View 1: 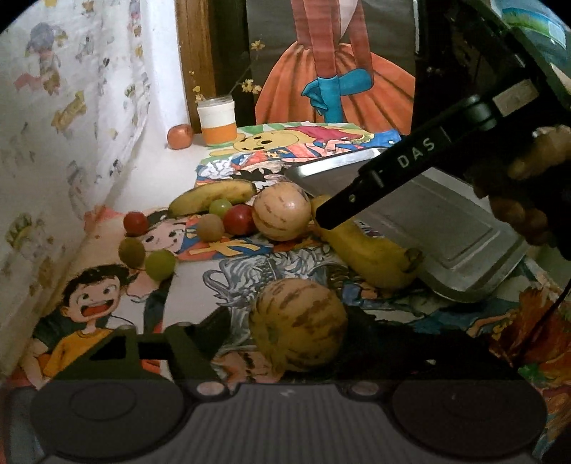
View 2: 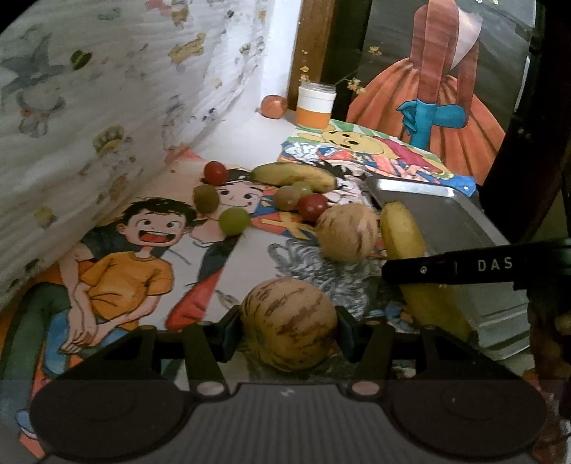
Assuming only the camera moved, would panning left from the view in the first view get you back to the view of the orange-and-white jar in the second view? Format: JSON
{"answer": "yes"}

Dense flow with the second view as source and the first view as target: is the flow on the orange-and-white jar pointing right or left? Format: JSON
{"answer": "left"}

